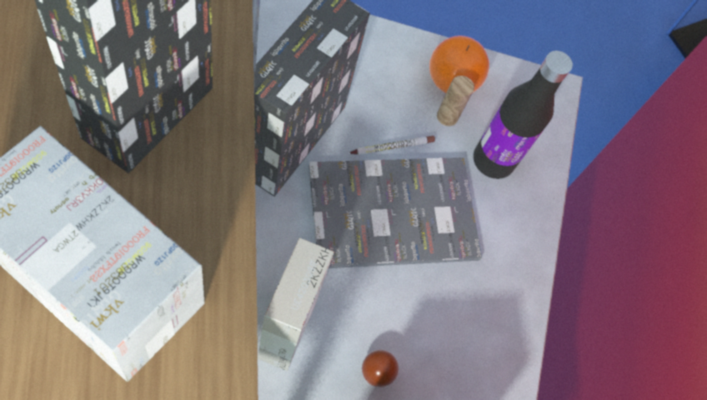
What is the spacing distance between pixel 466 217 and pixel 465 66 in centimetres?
19.9

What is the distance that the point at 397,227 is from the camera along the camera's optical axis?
1007 millimetres

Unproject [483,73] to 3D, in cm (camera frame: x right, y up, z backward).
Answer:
(17.2, 16.8, -106.6)

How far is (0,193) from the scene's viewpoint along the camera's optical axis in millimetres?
421

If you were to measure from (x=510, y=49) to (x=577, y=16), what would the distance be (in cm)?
21.8

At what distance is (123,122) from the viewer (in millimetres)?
460

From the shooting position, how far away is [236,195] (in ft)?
1.69

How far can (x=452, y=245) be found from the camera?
1009 mm

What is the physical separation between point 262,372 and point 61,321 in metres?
0.47

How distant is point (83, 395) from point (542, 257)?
0.70m

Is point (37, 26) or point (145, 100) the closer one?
point (145, 100)

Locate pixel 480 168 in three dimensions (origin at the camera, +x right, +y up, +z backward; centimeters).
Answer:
(16.9, 4.1, -106.6)

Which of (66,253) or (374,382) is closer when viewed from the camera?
(66,253)

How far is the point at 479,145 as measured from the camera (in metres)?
1.05

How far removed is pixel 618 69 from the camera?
196.0 centimetres

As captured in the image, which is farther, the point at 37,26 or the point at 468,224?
the point at 468,224

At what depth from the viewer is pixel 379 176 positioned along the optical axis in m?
1.03
